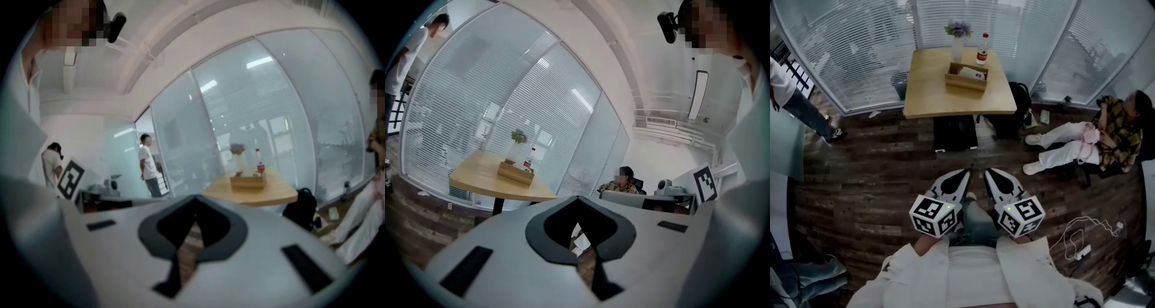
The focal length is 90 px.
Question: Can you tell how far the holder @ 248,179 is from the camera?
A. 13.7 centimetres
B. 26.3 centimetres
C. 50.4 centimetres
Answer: C

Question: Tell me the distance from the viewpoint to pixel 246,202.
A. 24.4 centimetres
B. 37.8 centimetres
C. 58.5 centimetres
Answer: B

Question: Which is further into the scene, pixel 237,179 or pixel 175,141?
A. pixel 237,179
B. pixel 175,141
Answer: B

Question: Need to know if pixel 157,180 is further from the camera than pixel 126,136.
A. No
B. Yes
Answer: A

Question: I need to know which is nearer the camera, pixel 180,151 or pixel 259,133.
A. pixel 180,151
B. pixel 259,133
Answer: B

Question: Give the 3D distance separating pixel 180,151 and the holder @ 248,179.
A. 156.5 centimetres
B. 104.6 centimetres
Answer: B

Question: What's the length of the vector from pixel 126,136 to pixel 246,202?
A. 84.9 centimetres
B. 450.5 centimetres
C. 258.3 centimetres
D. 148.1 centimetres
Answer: C

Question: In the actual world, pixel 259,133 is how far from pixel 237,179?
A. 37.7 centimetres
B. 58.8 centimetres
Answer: B

